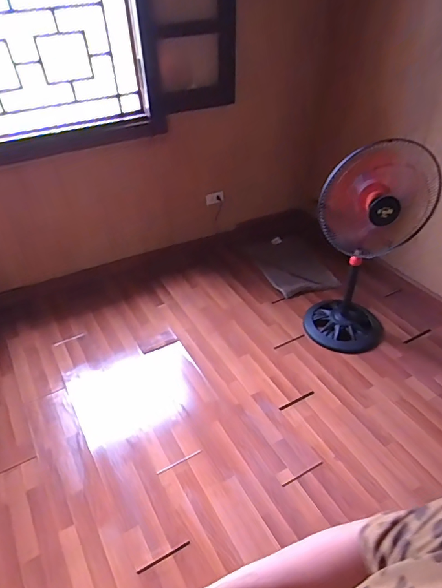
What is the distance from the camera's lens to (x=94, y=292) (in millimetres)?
2337

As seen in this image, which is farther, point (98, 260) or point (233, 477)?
point (98, 260)

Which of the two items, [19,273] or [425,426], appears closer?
[425,426]

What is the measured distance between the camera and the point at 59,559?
121.0 cm

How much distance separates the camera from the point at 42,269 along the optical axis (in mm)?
2391

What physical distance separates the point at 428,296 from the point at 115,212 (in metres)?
1.883

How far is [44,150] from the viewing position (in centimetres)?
213.1

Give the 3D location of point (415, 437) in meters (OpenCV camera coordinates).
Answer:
(0.776, 0.579, 1.515)

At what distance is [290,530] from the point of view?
1262 mm

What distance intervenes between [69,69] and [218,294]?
4.145 feet

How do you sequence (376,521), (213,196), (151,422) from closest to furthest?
(376,521), (151,422), (213,196)

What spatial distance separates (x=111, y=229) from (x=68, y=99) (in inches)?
31.03

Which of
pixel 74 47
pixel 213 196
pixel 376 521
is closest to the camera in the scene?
pixel 376 521

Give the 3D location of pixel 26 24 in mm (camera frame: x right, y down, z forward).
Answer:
(-793, -1079, 1757)

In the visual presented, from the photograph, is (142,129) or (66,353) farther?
(142,129)

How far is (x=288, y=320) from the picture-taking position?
82.93 inches

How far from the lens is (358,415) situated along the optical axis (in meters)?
1.623

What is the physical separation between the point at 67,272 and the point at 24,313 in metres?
0.413

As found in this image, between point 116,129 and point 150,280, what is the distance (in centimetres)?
81.7

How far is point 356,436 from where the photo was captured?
1.552 m

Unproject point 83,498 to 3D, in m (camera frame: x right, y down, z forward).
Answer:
(-0.509, 0.760, 1.371)

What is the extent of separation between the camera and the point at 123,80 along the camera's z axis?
6.616 ft

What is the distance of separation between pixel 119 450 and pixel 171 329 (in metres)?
0.678
